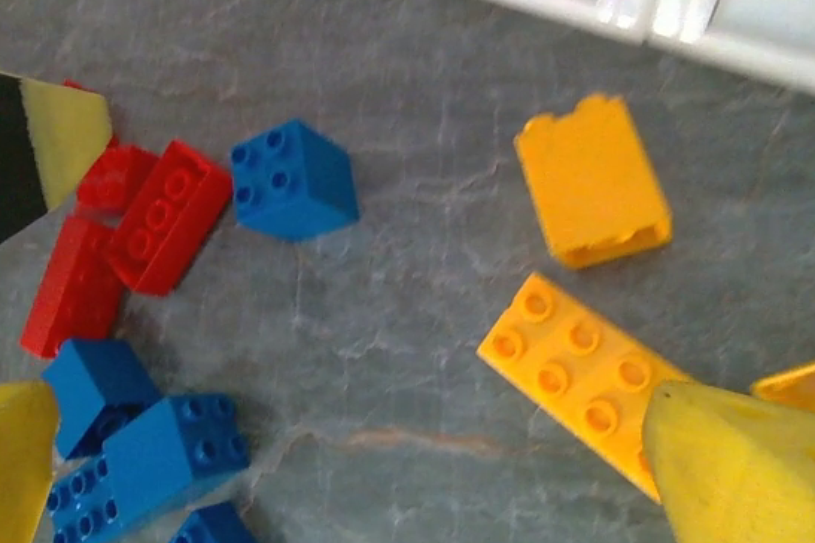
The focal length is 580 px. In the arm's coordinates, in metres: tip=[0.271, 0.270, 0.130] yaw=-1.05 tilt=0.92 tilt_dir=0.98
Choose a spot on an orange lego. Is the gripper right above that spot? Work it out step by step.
Orange lego: pixel (563, 355)
Spot straight below the gripper: (527, 403)
Gap right in the picture ≈ 0.015 m
Gap up in the picture ≈ 0.013 m
Picture right, in the arm's axes = (cos(yaw), sin(yaw)) = (cos(-1.05), sin(-1.05)) = (0.498, -0.867)
Picture up, in the arm's axes = (-sin(yaw), cos(yaw)) = (0.867, 0.498)
Move = gap right * picture right + gap up * picture up = 0.015 * (0.498, -0.867) + 0.013 * (0.867, 0.498) = (0.019, -0.007) m
Target = tip + move = (0.271, 0.270) + (0.019, -0.007) = (0.290, 0.263) m
Distance to move = sqrt(0.019^2 + (-0.007)^2) = 0.02025 m
Lined up (within 0.02 m)? 0.02025 >= 0.02, so no
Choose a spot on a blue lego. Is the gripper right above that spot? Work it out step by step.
Blue lego: pixel (292, 176)
Spot straight below the gripper: (527, 403)
Gap right in the picture ≈ -0.063 m
Gap up in the picture ≈ 0.074 m
Picture right, in the arm's axes = (cos(yaw), sin(yaw)) = (cos(-1.05), sin(-1.05)) = (0.498, -0.867)
Picture up, in the arm's axes = (-sin(yaw), cos(yaw)) = (0.867, 0.498)
Move = gap right * picture right + gap up * picture up = -0.063 * (0.498, -0.867) + 0.074 * (0.867, 0.498) = (0.033, 0.091) m
Target = tip + move = (0.271, 0.270) + (0.033, 0.091) = (0.304, 0.361) m
Distance to move = sqrt(0.033^2 + 0.091^2) = 0.097 m
Lined up (within 0.02 m)? 0.097 >= 0.02, so no
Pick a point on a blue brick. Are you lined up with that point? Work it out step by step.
Blue brick: pixel (184, 448)
Spot straight below the gripper: (527, 403)
Gap right in the picture ≈ -0.115 m
Gap up in the picture ≈ -0.015 m
Picture right, in the arm's axes = (cos(yaw), sin(yaw)) = (cos(-1.05), sin(-1.05)) = (0.498, -0.867)
Picture up, in the arm's axes = (-sin(yaw), cos(yaw)) = (0.867, 0.498)
Move = gap right * picture right + gap up * picture up = -0.115 * (0.498, -0.867) + (-0.015) * (0.867, 0.498) = (-0.070, 0.092) m
Target = tip + move = (0.271, 0.270) + (-0.070, 0.092) = (0.201, 0.362) m
Distance to move = sqrt((-0.070)^2 + 0.092^2) = 0.116 m
Lined up (within 0.02 m)? 0.116 >= 0.02, so no
